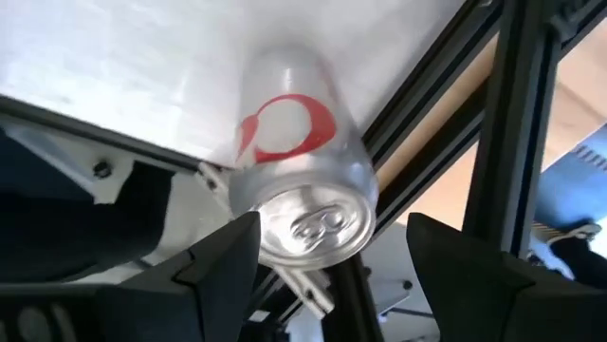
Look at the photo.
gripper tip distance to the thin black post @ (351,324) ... 0.10 m
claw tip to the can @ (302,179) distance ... 0.02 m
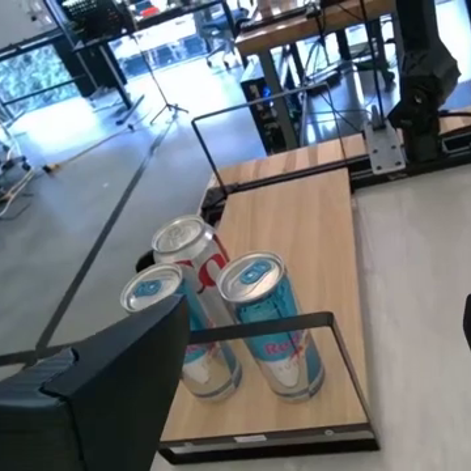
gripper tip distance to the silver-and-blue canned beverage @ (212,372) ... 0.29 m
